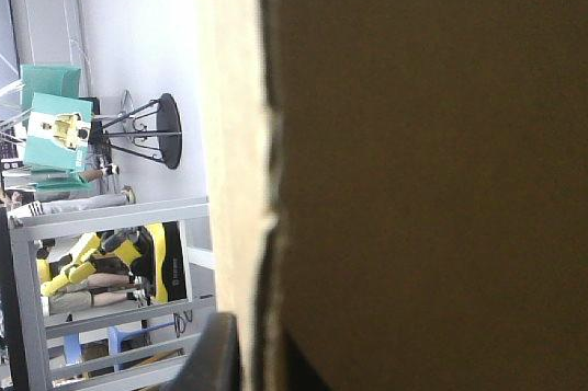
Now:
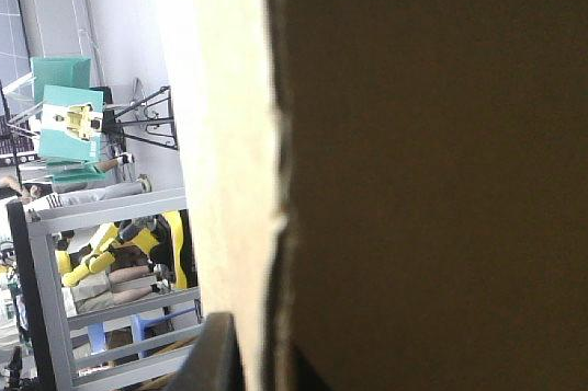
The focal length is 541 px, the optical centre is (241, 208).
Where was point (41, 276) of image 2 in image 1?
[20, 283]
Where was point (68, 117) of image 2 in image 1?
[55, 126]
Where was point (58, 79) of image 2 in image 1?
[48, 87]
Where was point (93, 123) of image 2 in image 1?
[81, 132]
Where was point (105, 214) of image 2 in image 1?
[88, 223]
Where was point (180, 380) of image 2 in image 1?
on the gripper
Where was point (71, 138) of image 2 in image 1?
[58, 147]
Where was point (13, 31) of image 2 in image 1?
[3, 37]
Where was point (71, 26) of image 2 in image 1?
[62, 36]
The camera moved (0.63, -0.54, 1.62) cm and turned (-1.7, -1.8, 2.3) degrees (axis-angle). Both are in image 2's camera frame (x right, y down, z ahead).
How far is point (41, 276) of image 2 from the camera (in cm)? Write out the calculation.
In image 1: (20, 283)
Lens distortion: small
Without the rotation = (20, 283) rotated by (1.7, 1.8, -2.3) degrees = (43, 274)
Disparity in x = 43 - 41 = 2 px, too small to triangulate
Depth ≈ 205.7 cm
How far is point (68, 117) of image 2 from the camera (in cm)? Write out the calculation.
In image 1: (55, 126)
Lens distortion: small
Without the rotation = (55, 126) rotated by (1.7, 1.8, -2.3) degrees = (70, 118)
Disparity in x = 70 - 68 = 2 px, too small to triangulate
Depth ≈ 413.4 cm
